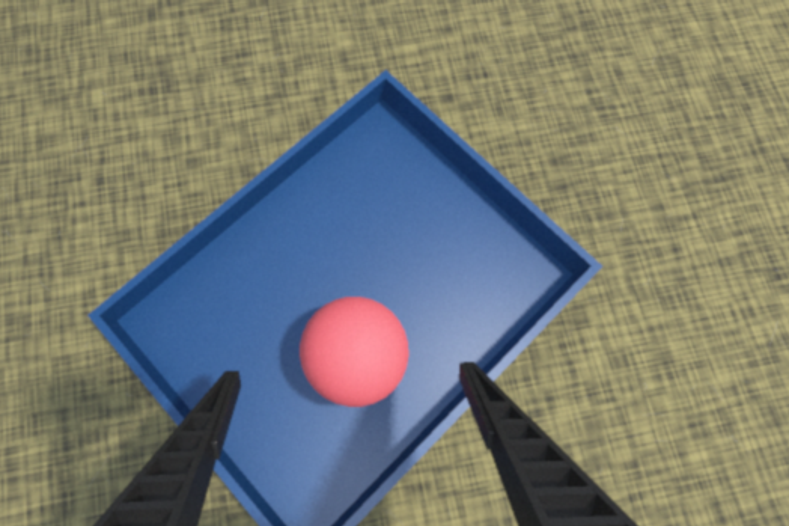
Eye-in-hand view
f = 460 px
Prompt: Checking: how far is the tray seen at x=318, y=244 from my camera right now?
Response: 11.2 in, roughly.

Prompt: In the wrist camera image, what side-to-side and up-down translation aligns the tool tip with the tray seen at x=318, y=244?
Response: The move is 0.7 in to the left and 0.8 in up.

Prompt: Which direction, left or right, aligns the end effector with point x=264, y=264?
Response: From what I can see, left.

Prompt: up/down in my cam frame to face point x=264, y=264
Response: Camera frame says up.

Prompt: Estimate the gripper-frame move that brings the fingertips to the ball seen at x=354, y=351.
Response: Should be 0.1 in to the right, 0.0 in up and 0.6 in forward.

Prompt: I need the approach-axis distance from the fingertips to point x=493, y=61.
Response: 7.5 in in the pointing direction.

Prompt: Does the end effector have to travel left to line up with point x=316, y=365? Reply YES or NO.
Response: YES.

